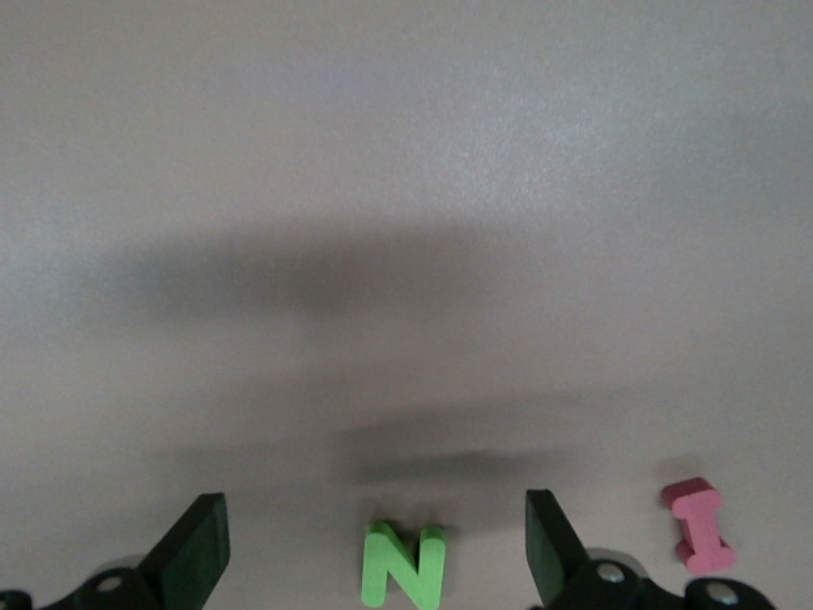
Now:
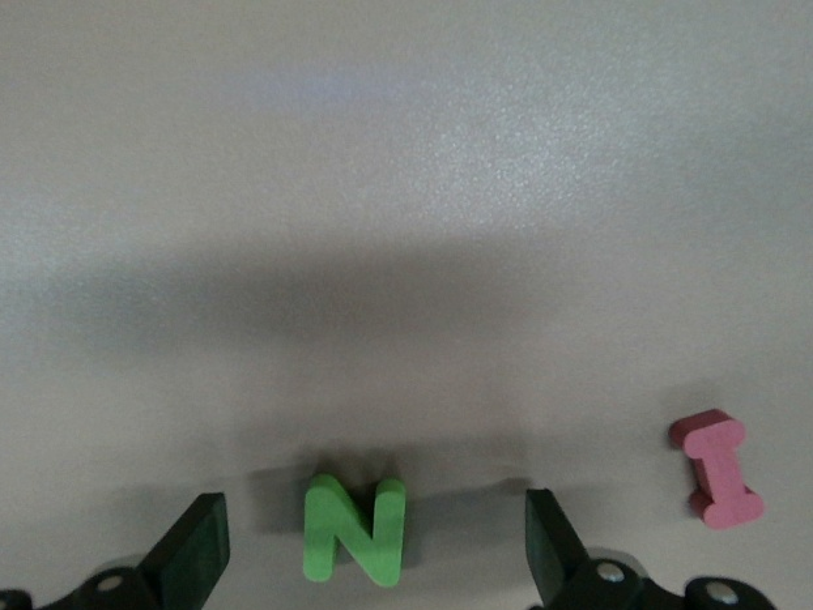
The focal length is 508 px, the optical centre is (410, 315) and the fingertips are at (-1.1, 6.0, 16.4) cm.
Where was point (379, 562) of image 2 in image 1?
[423, 592]
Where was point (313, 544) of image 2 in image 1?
[369, 576]
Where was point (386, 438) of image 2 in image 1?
[428, 491]
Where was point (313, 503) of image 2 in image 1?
[370, 546]
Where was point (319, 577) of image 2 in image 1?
[374, 604]
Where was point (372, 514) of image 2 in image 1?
[418, 553]
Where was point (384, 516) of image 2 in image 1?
[428, 555]
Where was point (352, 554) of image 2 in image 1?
[400, 584]
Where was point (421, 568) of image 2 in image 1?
[457, 598]
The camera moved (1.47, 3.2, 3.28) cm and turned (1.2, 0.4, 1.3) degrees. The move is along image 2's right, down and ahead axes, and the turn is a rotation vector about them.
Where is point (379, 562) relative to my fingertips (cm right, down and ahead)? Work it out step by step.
Match in image 1: (423, 592)
Lens distortion: small
Corrected for the turn = (423, 592) rotated by (-1.2, -0.4, -1.3) degrees = (426, 606)
Shift in x = 426 - 379 = 47 px
Pixels from centre = 426 - 410 = 16 px
Depth = (focal length · move right - pixels from centre · move ahead) / shift = (508 · 1.47 - 16 · 3.28) / 47 = (746.76 - 52.48) / 47 = 694.28 / 47 = 14.8 cm
Right of the camera = (x - centre x) · depth / focal length = (379 - 410) · 14.8 / 508 = -0.9 cm
Down from the camera = (y - centre y) · depth / focal length = (562 - 315) · 14.8 / 508 = 7.2 cm
Offset = (right, down, depth) - fingertips = (-0.9, 7.2, 14.8) - (-1.1, 6.0, 16.4) = (0.2, 1.2, -1.6) cm
Between the fingers? maybe
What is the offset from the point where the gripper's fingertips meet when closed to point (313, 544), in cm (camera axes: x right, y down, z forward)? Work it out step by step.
Match in image 1: (369, 576)
Lens distortion: small
Corrected for the turn = (369, 576) rotated by (-1.2, -0.4, -1.3) degrees = (371, 591)
Shift in x = 371 - 313 = 58 px
Pixels from centre = 371 - 410 = -39 px
Depth = (focal length · move right - pixels from centre · move ahead) / shift = (508 · 1.47 - (-39) · 3.28) / 58 = (746.76 - (-127.92)) / 58 = 874.68 / 58 = 15.1 cm
Right of the camera = (x - centre x) · depth / focal length = (313 - 410) · 15.1 / 508 = -2.9 cm
Down from the camera = (y - centre y) · depth / focal length = (544 - 315) · 15.1 / 508 = 6.8 cm
Offset = (right, down, depth) - fingertips = (-2.9, 6.8, 15.1) - (-1.1, 6.0, 16.4) = (-1.8, 0.8, -1.3) cm
Between the fingers? yes
